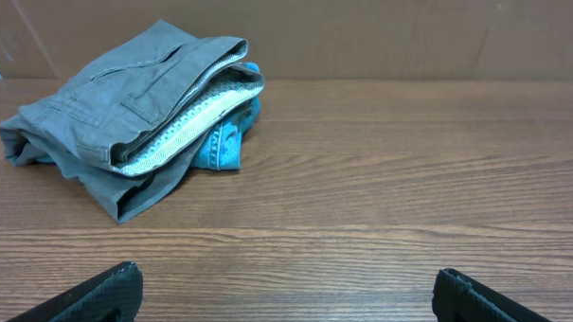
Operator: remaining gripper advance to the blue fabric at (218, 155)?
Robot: approximately 26.3 centimeters
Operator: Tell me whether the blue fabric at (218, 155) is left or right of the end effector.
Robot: left
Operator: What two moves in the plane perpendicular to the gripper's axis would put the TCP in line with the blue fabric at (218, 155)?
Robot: left by 8.5 centimeters; down by 7.1 centimeters
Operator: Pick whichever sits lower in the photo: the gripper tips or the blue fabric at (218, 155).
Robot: the gripper tips
